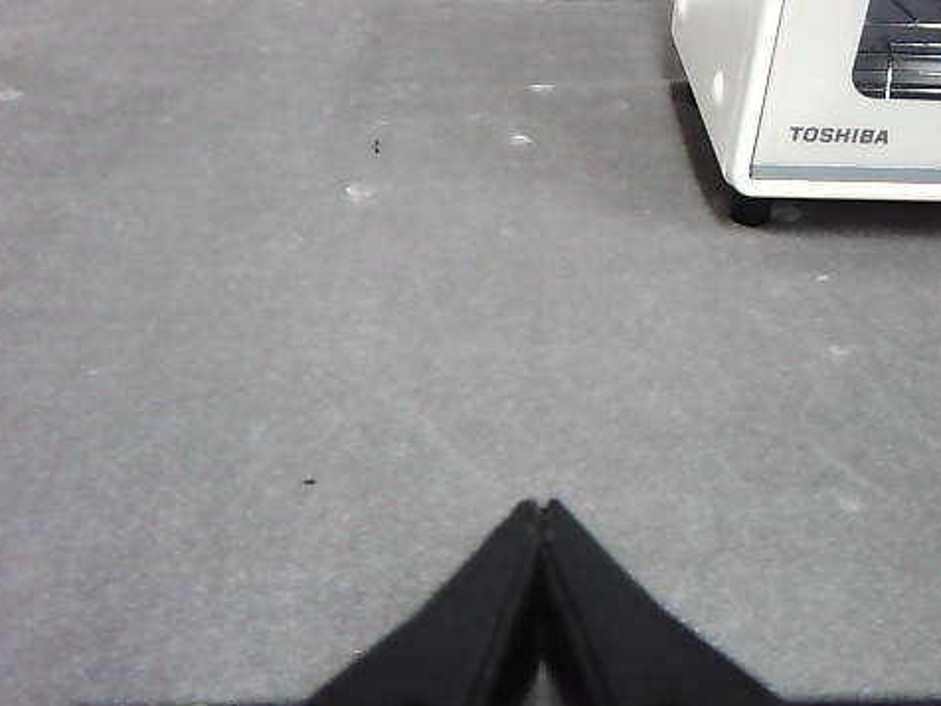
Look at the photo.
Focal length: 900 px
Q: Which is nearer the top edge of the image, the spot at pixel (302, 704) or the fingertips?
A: The fingertips
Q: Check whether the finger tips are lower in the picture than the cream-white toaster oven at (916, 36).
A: Yes
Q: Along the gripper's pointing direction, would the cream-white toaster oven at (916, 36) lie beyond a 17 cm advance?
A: Yes
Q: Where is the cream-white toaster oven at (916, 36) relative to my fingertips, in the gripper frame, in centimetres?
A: 14.4 to the right, 6.2 up, 26.1 forward
